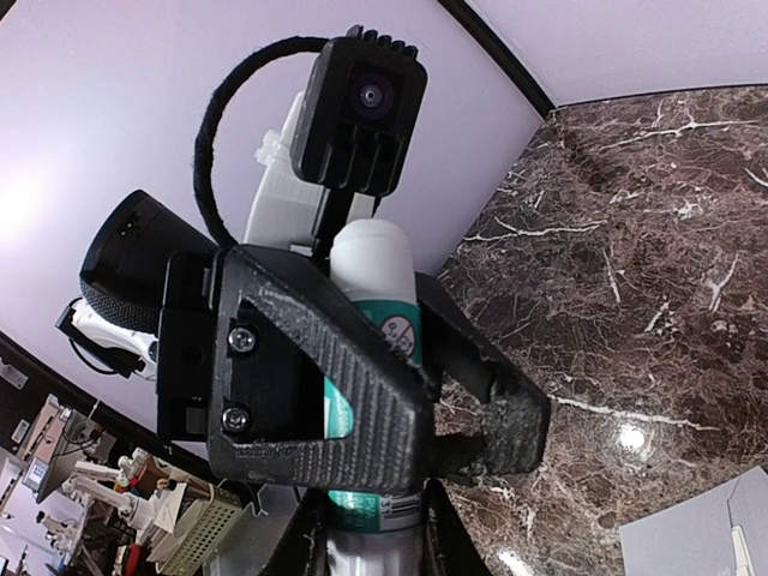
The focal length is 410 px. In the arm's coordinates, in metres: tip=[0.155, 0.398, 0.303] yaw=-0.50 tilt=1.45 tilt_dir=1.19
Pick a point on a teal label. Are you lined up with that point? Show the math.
Teal label: pixel (355, 510)
Going straight down, the gripper lands at: (374, 497)
Offset right in the picture ≈ 0.007 m, after correcting for the viewing angle (in raw pixels, the point is left of the landing spot)
Offset up in the picture ≈ -0.010 m
Picture right, in the arm's axes = (cos(yaw), sin(yaw)) = (cos(-0.50), sin(-0.50)) = (0.878, -0.479)
Picture up, in the arm's axes = (-sin(yaw), cos(yaw)) = (0.479, 0.878)
Move = offset right × picture right + offset up × picture up = 0.007 × (0.878, -0.479) + (-0.010) × (0.479, 0.878) = (0.001, -0.012) m
Goal = tip + move = (0.155, 0.398) + (0.001, -0.012) = (0.156, 0.386) m
Length of the move = √(0.001² + (-0.012)²) = 0.012 m
Lined up (within 0.02 m)? 0.012 < 0.02, so yes
